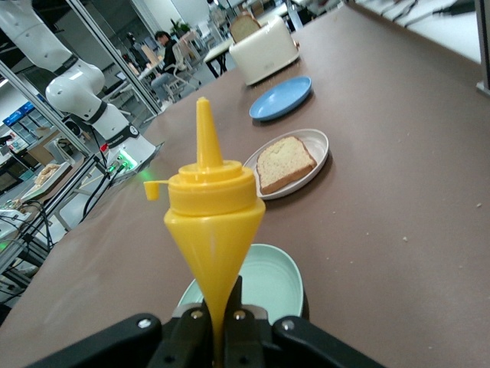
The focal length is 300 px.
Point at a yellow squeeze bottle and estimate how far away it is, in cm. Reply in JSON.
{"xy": [213, 218], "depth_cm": 11.2}
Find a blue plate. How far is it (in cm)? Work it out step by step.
Position in the image: (281, 99)
Edge pixels: (251, 116), (311, 82)
Size in the image = sqrt((311 - 251)**2 + (116 - 82)**2) = 69 px
Actual size ~ 19.1 cm
Distance = focal length * actual size / size in the image = 300 * 19.1 / 69 = 83.0 cm
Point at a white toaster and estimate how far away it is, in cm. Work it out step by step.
Position in the image: (268, 50)
Edge pixels: (237, 66), (290, 35)
Size in the image = sqrt((290 - 237)**2 + (66 - 35)**2) = 61 px
Actual size ~ 22.4 cm
Distance = focal length * actual size / size in the image = 300 * 22.4 / 61 = 110.2 cm
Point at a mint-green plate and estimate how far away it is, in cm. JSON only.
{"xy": [272, 284], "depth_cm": 39.8}
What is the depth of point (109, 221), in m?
0.892
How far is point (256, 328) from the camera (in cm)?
11.2
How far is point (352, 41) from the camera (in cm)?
96.0
